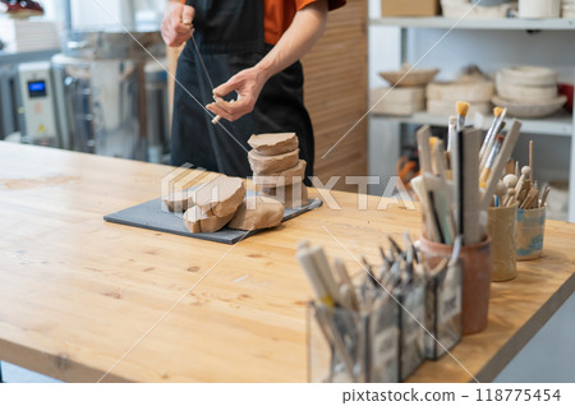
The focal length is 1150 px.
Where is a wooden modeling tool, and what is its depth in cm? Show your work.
Pixel: (470, 184)
Endpoints: (469, 129), (470, 244)
Size in the image = √((470 − 469)² + (244 − 129)²) = 115 px
True size ≈ 19.6 cm
Depth = focal length × true size ÷ size in the image = 1150 × 19.6 ÷ 115 = 196.0 cm
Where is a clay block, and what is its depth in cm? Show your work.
Pixel: (257, 215)
Endpoints: (228, 225), (283, 208)
Size in the image = √((283 − 228)² + (225 − 208)²) = 58 px
True size ≈ 12.1 cm
Depth = focal length × true size ÷ size in the image = 1150 × 12.1 ÷ 58 = 239.9 cm
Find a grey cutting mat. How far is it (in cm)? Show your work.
Pixel: (175, 224)
Endpoints: (104, 218), (318, 206)
Size in the image = √((318 − 104)² + (218 − 206)²) = 214 px
True size ≈ 47.1 cm
Depth = focal length × true size ÷ size in the image = 1150 × 47.1 ÷ 214 = 253.1 cm
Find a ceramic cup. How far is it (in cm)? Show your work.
Pixel: (470, 278)
Endpoints: (451, 245), (486, 326)
Size in the image = √((486 − 451)² + (326 − 245)²) = 88 px
True size ≈ 15.0 cm
Depth = focal length × true size ÷ size in the image = 1150 × 15.0 ÷ 88 = 196.0 cm
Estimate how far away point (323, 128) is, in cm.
451.4
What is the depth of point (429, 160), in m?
1.966
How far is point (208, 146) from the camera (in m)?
3.162
